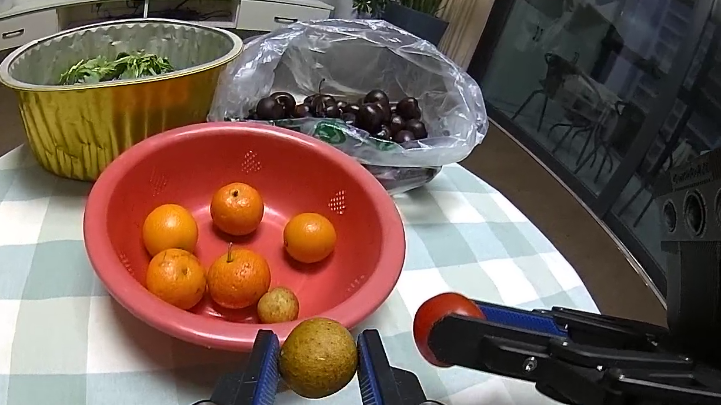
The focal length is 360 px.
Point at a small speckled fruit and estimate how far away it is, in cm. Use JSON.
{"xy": [277, 305], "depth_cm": 20.6}
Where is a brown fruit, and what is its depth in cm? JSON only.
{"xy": [318, 357], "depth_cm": 10.9}
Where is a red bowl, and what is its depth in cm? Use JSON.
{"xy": [364, 203], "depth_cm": 25.4}
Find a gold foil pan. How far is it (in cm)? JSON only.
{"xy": [105, 114], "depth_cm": 22.3}
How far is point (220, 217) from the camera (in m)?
0.25
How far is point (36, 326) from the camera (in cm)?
17.4
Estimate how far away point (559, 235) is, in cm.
150.5
